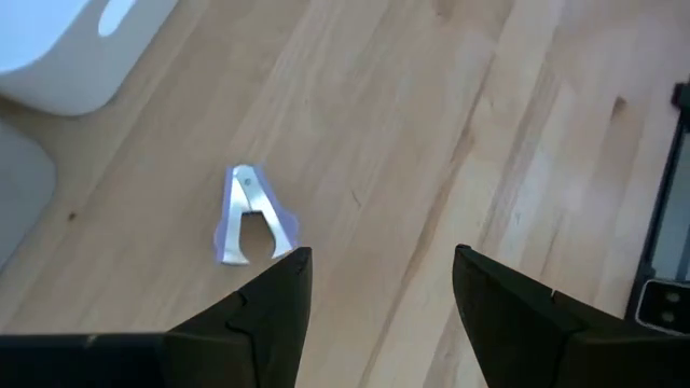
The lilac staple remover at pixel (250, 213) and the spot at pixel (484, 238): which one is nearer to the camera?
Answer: The lilac staple remover at pixel (250, 213)
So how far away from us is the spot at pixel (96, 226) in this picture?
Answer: About 175 millimeters
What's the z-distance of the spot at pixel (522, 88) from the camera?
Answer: About 282 millimeters
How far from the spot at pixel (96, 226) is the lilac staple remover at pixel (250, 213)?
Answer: About 76 millimeters
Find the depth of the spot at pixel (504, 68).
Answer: About 276 millimeters
